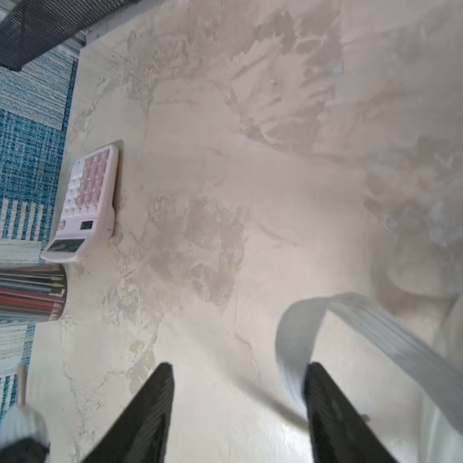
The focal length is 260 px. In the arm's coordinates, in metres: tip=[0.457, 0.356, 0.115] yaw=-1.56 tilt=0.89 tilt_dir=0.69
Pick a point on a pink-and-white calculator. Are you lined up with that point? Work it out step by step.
Pink-and-white calculator: at (88, 215)
Where the gripper would land if lowered vertically: (326, 339)
Error right in the image ~ -0.280 m
Error up in the image ~ 0.110 m
Image right, in the arm's axes = (cos(yaw), sin(yaw)) = (cos(-1.56), sin(-1.56)) = (0.011, -1.000)
Image up, in the arm's axes = (-sin(yaw), cos(yaw)) = (1.000, 0.011)
Move = error right * image right + error up * image up = -0.280 * (0.011, -1.000) + 0.110 * (1.000, 0.011) = (0.107, 0.281) m
Goal = tip + move = (0.457, 0.356) + (0.107, 0.281) = (0.564, 0.637) m
Distance to move = sqrt(0.107**2 + 0.281**2) = 0.301 m
Lined up (within 0.02 m)? 0.301 >= 0.02, so no
